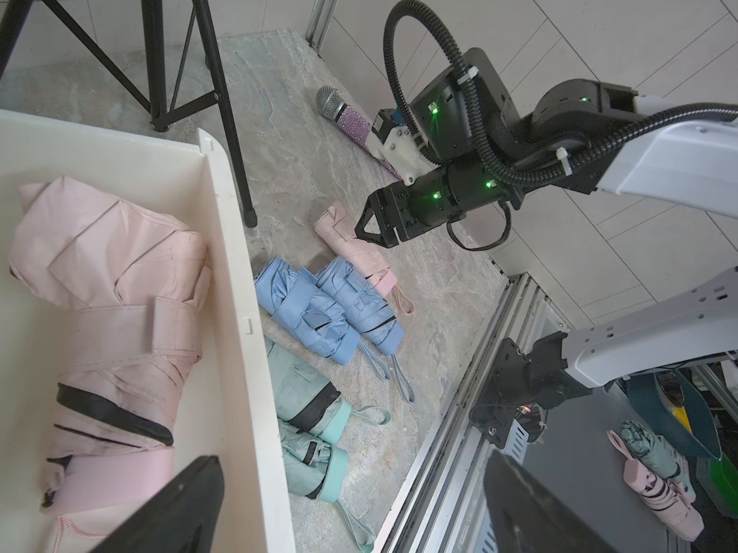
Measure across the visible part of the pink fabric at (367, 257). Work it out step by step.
Real span: about 21.2 cm
Opposite edges: (324, 213), (414, 305)
Span in pixels = sqrt((414 - 324)^2 + (305 - 213)^2) = 129 px
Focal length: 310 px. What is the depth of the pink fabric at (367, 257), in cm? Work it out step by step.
Depth = focal length * real span / span in pixels = 310 * 21.2 / 129 = 50.9 cm
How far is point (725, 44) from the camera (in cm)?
41.5
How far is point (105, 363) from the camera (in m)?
0.160
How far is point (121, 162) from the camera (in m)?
0.191
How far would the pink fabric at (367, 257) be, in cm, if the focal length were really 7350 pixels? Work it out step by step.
Depth = focal length * real span / span in pixels = 7350 * 21.2 / 129 = 1207.9 cm
